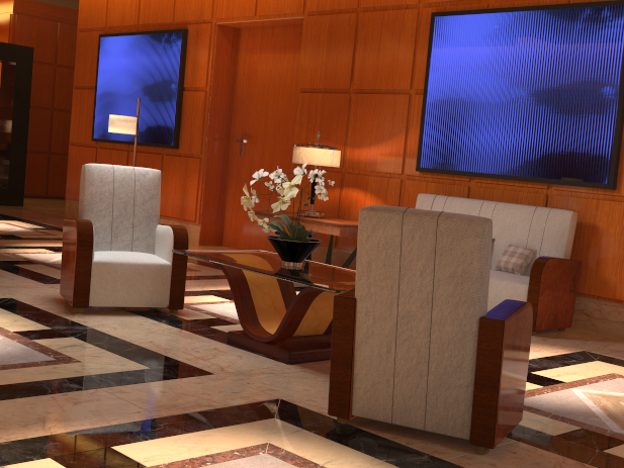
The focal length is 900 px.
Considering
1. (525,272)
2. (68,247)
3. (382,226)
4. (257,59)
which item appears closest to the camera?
(382,226)

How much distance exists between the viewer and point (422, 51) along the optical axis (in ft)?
27.2

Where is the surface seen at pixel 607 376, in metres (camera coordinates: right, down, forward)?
(1.78, 0.86, 5.33)

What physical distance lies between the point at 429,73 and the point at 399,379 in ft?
16.3

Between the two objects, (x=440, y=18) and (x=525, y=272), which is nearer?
(x=525, y=272)

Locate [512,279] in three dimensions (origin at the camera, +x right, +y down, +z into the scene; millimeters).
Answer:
(1520, 345, 6736)

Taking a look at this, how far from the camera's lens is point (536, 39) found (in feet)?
24.1

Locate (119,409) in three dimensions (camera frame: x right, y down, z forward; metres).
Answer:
(-0.81, 0.74, 3.81)

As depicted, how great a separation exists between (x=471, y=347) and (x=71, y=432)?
1584 millimetres

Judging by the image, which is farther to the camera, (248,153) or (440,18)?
(248,153)

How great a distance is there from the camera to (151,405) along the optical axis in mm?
3909

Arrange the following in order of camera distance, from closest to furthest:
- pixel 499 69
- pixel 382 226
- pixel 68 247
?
pixel 382 226
pixel 68 247
pixel 499 69

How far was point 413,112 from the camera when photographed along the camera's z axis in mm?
8354

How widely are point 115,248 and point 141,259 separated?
0.35 metres

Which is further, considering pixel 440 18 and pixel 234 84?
pixel 234 84

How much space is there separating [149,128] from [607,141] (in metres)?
6.37

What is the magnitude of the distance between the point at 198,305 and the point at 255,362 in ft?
5.75

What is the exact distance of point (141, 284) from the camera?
5980 millimetres

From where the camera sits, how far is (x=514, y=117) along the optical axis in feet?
24.5

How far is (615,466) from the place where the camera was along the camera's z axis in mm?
3591

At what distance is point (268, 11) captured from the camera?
989 cm

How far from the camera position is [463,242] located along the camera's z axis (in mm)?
3471

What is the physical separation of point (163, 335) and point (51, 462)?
90.8 inches
